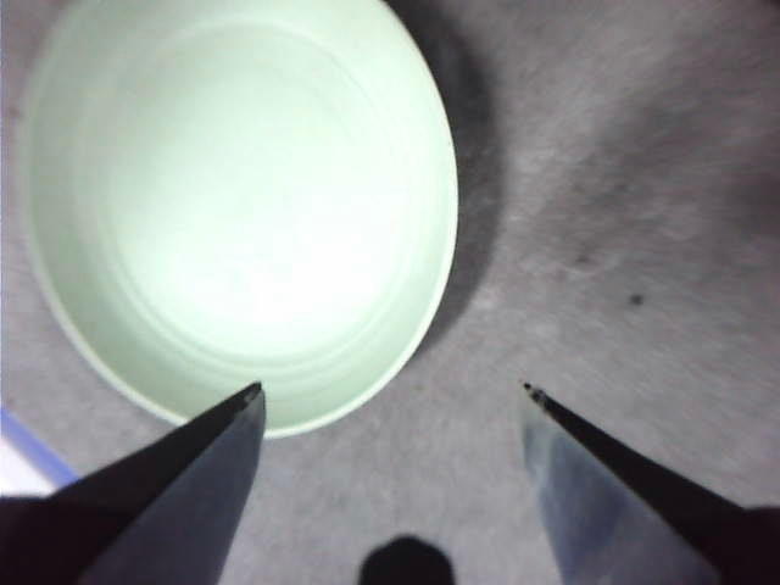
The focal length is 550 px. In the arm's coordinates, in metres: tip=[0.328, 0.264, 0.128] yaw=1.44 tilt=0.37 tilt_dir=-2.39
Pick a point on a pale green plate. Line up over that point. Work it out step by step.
Pale green plate: pixel (233, 207)
Where the gripper would land: (476, 330)
Error right in the picture ≈ -0.108 m
Error up in the picture ≈ 0.048 m
Picture right, in the arm's axes = (cos(yaw), sin(yaw)) = (cos(1.44), sin(1.44)) = (0.130, 0.991)
Picture up, in the arm's axes = (-sin(yaw), cos(yaw)) = (-0.991, 0.130)
Move = error right × picture right + error up × picture up = -0.108 × (0.130, 0.991) + 0.048 × (-0.991, 0.130) = (-0.062, -0.101) m
Target = tip + move = (0.328, 0.264) + (-0.062, -0.101) = (0.266, 0.163) m
Distance to move = √((-0.062)² + (-0.101)²) = 0.119 m
Lined up already (within 0.02 m)? 0.119 ≥ 0.02, so no
